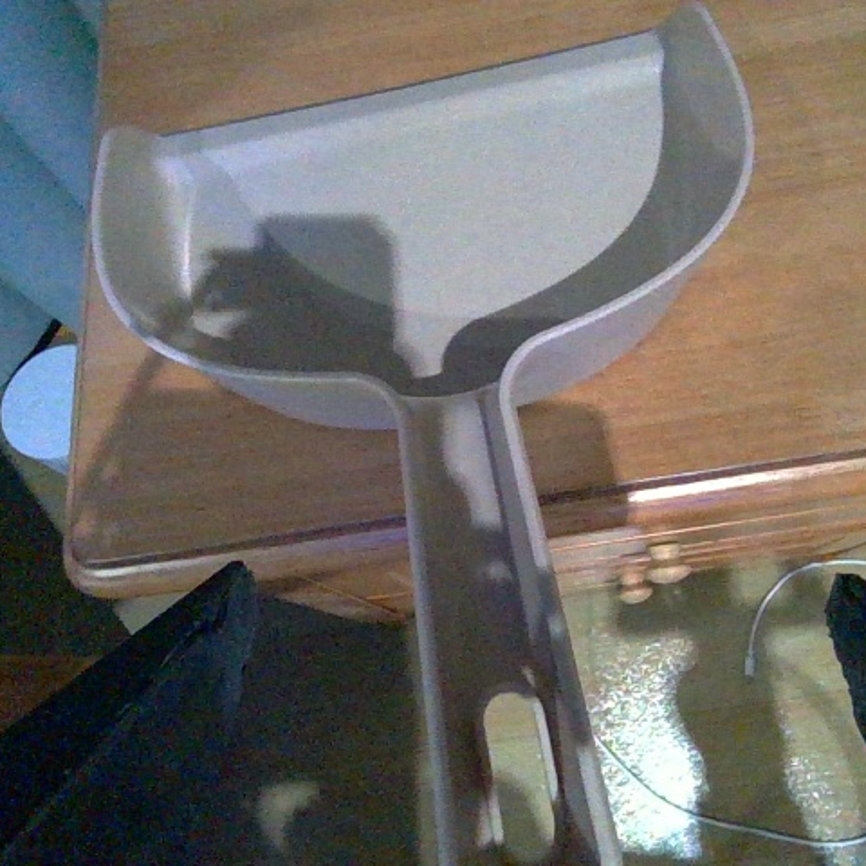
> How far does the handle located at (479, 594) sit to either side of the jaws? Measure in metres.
Left 0.008 m
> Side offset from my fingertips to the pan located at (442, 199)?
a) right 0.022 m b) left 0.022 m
b) left 0.022 m
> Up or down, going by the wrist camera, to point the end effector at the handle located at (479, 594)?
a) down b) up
a) down
